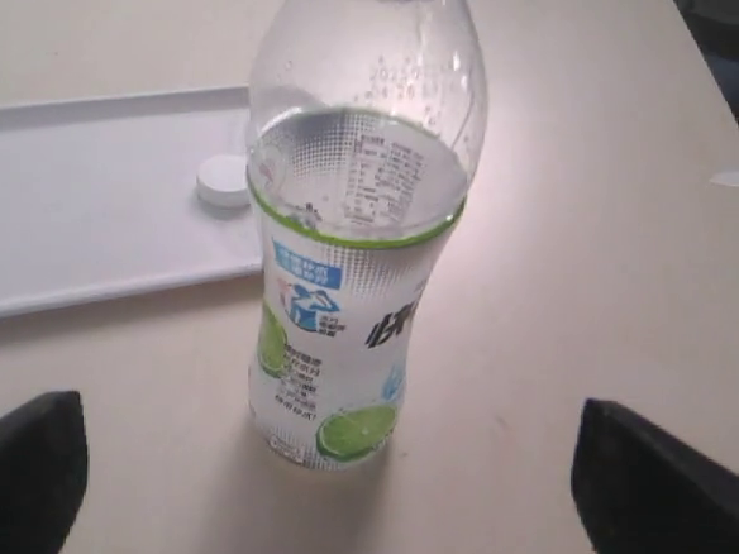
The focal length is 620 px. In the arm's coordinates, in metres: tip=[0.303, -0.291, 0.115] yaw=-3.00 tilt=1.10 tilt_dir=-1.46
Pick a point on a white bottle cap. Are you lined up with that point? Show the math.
White bottle cap: at (223, 173)
Spot straight below the gripper: below the picture
Gap right in the picture ≈ -0.064 m
Gap up in the picture ≈ 0.267 m
Picture right, in the arm's axes = (cos(yaw), sin(yaw)) = (cos(-3.00), sin(-3.00)) = (-0.990, -0.141)
Picture up, in the arm's axes = (-sin(yaw), cos(yaw)) = (0.141, -0.990)
Move = gap right * picture right + gap up * picture up = -0.064 * (-0.990, -0.141) + 0.267 * (0.141, -0.990) = (0.101, -0.255) m
Goal = tip + move = (0.303, -0.291) + (0.101, -0.255) = (0.404, -0.546) m
Distance to move = sqrt(0.101^2 + (-0.255)^2) = 0.274 m
Lined up (within 0.02 m)? 0.274 >= 0.02, so no
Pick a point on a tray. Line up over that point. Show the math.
Tray: at (65, 203)
Spot straight below the gripper: below the picture
Gap right in the picture ≈ -0.160 m
Gap up in the picture ≈ 0.241 m
Picture right, in the arm's axes = (cos(yaw), sin(yaw)) = (cos(-3.00), sin(-3.00)) = (-0.990, -0.141)
Picture up, in the arm's axes = (-sin(yaw), cos(yaw)) = (0.141, -0.990)
Move = gap right * picture right + gap up * picture up = -0.160 * (-0.990, -0.141) + 0.241 * (0.141, -0.990) = (0.192, -0.216) m
Goal = tip + move = (0.303, -0.291) + (0.192, -0.216) = (0.495, -0.507) m
Distance to move = sqrt(0.192^2 + (-0.216)^2) = 0.289 m
Lined up before the move (within 0.02 m)? 0.289 >= 0.02, so no
